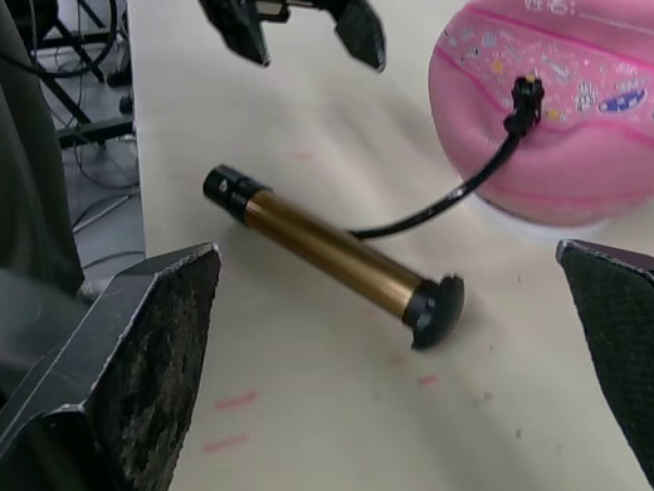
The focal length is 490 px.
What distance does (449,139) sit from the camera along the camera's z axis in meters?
0.32

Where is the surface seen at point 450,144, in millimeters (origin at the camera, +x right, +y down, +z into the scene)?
(82, -67, 322)

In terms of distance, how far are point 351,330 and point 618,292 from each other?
0.20m

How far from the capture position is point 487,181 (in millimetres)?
297

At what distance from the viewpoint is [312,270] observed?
0.31 metres

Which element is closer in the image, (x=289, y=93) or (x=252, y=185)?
(x=252, y=185)

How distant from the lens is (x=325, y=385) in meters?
0.25

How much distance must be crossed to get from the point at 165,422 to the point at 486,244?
0.29 metres

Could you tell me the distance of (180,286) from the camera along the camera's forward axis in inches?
3.15

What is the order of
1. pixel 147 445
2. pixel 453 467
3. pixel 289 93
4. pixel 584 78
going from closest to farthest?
1. pixel 147 445
2. pixel 453 467
3. pixel 584 78
4. pixel 289 93

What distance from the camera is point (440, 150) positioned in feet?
1.36

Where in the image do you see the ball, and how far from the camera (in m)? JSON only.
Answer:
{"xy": [584, 91], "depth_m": 0.277}

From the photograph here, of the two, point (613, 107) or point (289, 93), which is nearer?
point (613, 107)

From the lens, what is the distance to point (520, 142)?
0.921 feet

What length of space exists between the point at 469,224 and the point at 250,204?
0.15 metres

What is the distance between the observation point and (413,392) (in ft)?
0.81

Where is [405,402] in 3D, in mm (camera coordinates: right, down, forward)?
(39, 77, 243)

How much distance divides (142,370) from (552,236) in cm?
32.0
